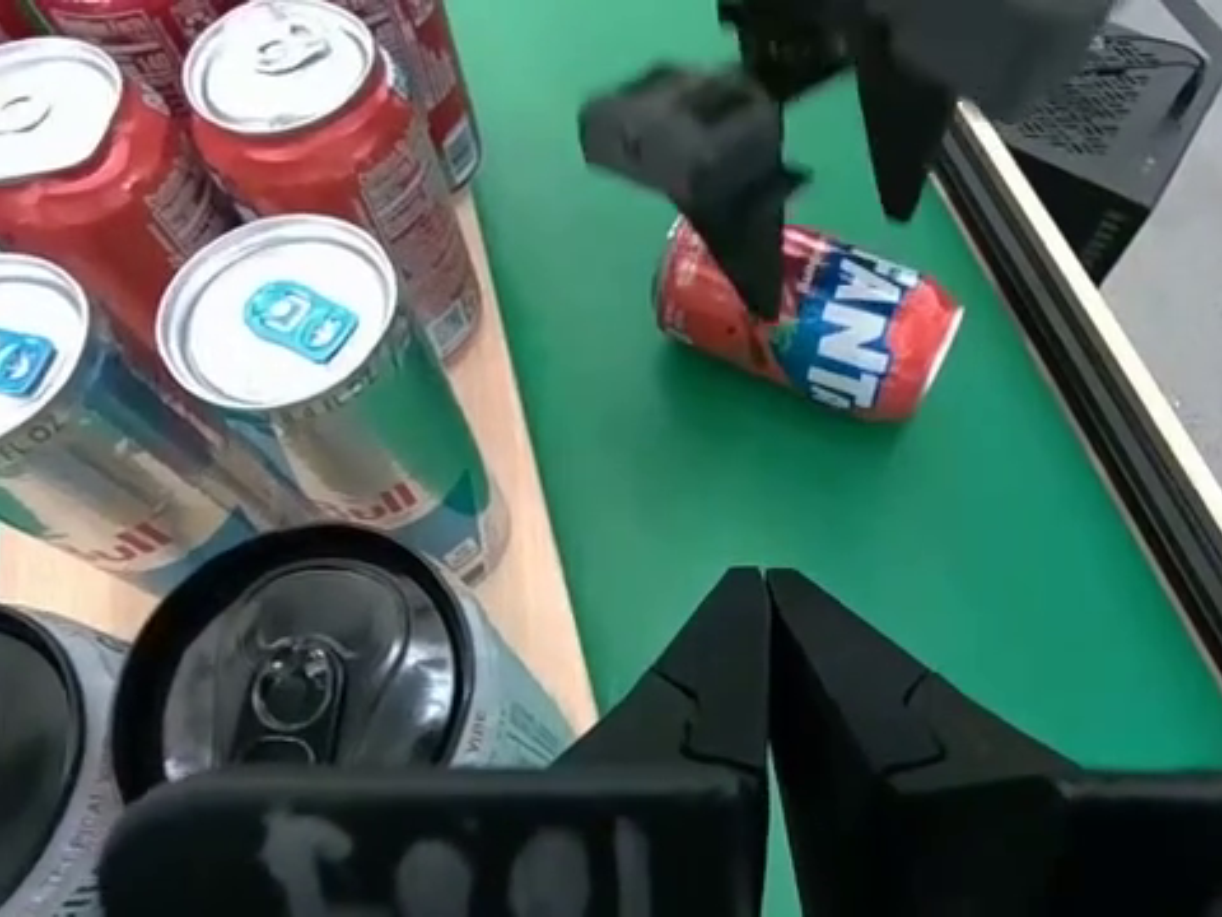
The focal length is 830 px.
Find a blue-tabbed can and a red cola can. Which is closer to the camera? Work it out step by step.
Blue-tabbed can: at (11, 411), depth ≈ 17.0 cm
Red cola can: at (856, 342), depth ≈ 33.1 cm
Comparison: 17.0 < 33.1
Closer to the camera: blue-tabbed can
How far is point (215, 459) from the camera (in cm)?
22.1
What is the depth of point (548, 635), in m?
0.28
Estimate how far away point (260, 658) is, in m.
0.12
